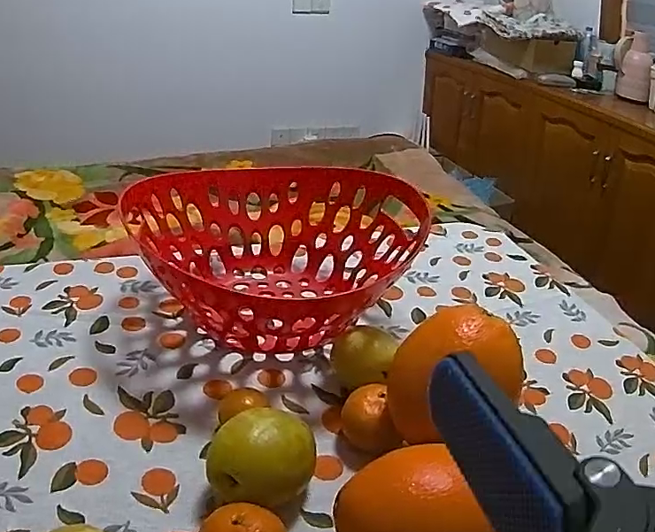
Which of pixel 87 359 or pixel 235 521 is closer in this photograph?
pixel 235 521

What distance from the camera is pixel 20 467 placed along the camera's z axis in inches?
11.12

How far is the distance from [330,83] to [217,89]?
1.686 feet

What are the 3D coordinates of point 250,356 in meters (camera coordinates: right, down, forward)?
(-0.057, 0.070, 0.416)

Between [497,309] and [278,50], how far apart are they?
1960 mm

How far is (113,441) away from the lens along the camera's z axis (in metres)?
0.319

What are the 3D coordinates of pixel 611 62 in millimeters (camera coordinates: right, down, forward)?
(1108, -699, 1748)

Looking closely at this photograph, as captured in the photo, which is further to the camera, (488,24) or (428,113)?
(428,113)

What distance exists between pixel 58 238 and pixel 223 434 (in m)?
0.985

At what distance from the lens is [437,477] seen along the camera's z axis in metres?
0.237

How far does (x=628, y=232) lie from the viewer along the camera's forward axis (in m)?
1.481

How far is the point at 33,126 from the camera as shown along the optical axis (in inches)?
76.75

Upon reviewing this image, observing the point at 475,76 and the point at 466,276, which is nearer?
the point at 466,276

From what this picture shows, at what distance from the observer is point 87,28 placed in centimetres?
184.3

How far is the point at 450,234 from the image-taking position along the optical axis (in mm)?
634

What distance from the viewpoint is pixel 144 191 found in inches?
17.10

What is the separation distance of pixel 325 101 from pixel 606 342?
2089 mm
